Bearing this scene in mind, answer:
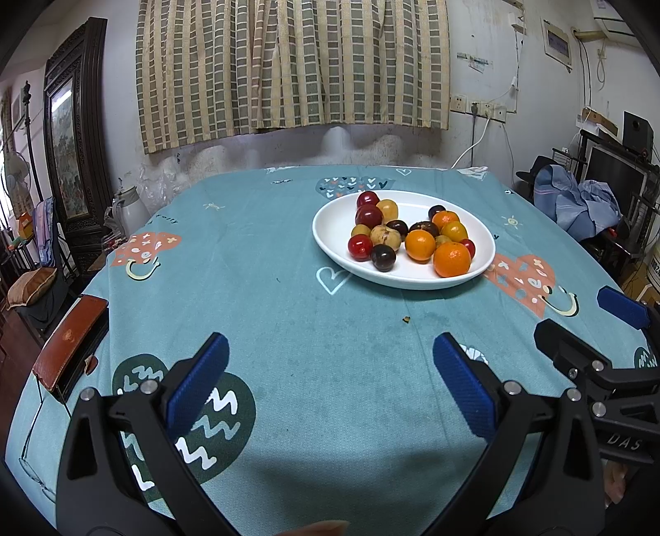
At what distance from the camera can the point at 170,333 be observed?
0.723 ft

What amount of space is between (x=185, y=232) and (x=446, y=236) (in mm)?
420

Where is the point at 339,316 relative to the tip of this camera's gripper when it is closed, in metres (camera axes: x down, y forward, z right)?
(0.019, 0.118, 0.010)

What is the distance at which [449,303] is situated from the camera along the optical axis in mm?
252

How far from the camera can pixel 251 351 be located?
0.213 meters

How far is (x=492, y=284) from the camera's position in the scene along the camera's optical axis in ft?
0.886

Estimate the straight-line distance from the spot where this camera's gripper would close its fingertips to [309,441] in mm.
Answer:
95

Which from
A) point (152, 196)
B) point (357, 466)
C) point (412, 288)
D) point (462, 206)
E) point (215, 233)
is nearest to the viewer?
point (357, 466)

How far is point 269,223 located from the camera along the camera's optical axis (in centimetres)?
41.0

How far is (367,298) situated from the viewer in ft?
0.879

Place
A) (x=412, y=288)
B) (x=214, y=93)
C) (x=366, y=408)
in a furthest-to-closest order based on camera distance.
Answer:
(x=214, y=93), (x=412, y=288), (x=366, y=408)

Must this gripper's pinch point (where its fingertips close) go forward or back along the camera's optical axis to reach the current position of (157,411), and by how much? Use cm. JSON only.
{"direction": "back", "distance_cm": 8.0}

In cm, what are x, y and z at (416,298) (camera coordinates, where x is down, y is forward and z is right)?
(4.0, 26.3, 9.5)

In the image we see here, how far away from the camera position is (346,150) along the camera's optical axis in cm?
108.9

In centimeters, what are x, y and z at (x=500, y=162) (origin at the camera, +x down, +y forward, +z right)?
(-53.5, 105.2, 91.9)

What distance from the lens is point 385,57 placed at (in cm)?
78.6

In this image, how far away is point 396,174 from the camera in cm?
61.7

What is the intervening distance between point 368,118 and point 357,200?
0.726m

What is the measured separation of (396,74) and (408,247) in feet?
2.891

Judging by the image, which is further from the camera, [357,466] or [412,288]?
[412,288]

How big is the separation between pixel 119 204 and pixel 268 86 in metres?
0.746

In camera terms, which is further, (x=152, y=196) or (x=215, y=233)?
(x=152, y=196)

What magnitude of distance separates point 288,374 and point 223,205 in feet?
1.316

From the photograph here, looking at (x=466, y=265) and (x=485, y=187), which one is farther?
(x=485, y=187)

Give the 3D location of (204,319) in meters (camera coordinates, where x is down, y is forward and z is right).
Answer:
(0.061, 0.241, -0.133)

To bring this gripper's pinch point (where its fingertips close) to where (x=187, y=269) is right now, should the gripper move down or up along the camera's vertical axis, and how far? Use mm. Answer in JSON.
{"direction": "up", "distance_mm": 25}

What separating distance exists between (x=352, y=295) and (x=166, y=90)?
3.998 feet
